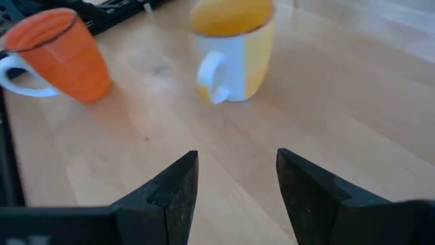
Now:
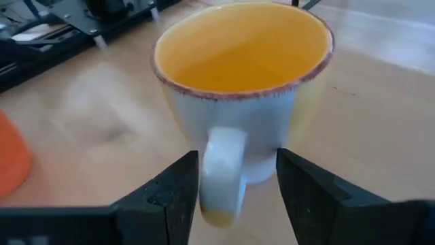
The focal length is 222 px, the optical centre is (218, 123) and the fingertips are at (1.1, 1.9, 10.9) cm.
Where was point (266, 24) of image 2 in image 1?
out of view
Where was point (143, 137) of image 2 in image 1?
[176, 72]
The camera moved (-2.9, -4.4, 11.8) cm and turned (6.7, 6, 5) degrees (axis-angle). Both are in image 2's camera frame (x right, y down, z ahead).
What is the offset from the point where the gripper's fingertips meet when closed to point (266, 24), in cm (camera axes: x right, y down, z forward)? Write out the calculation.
Match in image 1: out of view, so can't triangulate
Depth ≈ 13.9 cm
Right of the camera = (x - centre x) * depth / focal length = (266 - 218) * 13.9 / 222 = 3.0 cm
Down from the camera = (y - centre y) * depth / focal length = (24 - 123) * 13.9 / 222 = -6.2 cm
From the fingertips = (right, down, depth) - fingertips = (3.0, -6.2, 13.9) - (1.1, 1.9, 10.9) = (1.9, -8.1, 3.0) cm
Between the fingers? no
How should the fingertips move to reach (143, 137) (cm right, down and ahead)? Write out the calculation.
Match in image 1: (176, 72)
Lens distortion: small
Corrected for the turn = (176, 72) rotated by (-6.7, -6, -5) degrees = (149, 103)
Disparity in y = 103 - 137 = -34 px
Pixels from centre = 103 - 123 = -20 px
Depth = (focal length * move down - pixels from centre * move ahead) / disparity = (222 * (-4.4) - (-20) * 11.8) / (-34) = (-976.8 - (-236)) / (-34) = -740.8 / (-34) = 21.8 cm
Right of the camera = (x - centre x) * depth / focal length = (143 - 218) * 21.8 / 222 = -7.4 cm
Down from the camera = (y - centre y) * depth / focal length = (137 - 123) * 21.8 / 222 = 1.4 cm
From the fingertips = (right, down, depth) - fingertips = (-7.4, 1.4, 21.8) - (1.1, 1.9, 10.9) = (-8.5, -0.5, 10.9) cm
Between the fingers? no
